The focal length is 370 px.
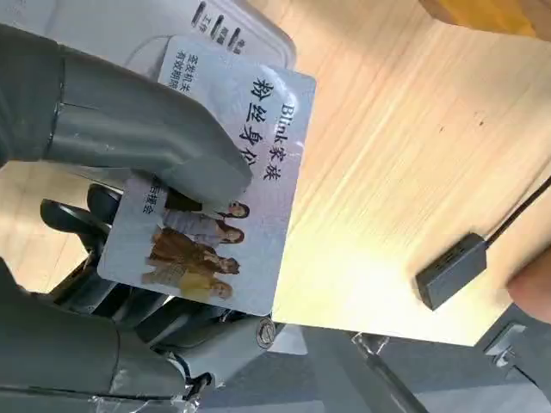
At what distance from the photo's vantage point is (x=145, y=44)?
0.13 meters

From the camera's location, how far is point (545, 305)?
18.64 inches

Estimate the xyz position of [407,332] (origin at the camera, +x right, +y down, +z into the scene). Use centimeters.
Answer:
(15.2, 14.7, 44.6)

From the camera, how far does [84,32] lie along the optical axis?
12.2cm

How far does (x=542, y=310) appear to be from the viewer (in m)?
0.48

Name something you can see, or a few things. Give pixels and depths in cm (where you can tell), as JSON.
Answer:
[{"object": "card", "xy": [263, 212]}, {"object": "pale sensor", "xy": [132, 34], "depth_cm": 13.0}]

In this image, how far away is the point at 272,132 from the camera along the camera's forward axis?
0.426ft

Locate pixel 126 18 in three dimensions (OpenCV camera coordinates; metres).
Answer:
(-0.053, -0.066, 0.126)

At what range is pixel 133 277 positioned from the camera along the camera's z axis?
113mm

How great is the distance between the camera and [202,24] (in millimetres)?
140

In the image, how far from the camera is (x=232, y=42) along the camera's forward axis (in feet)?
0.49
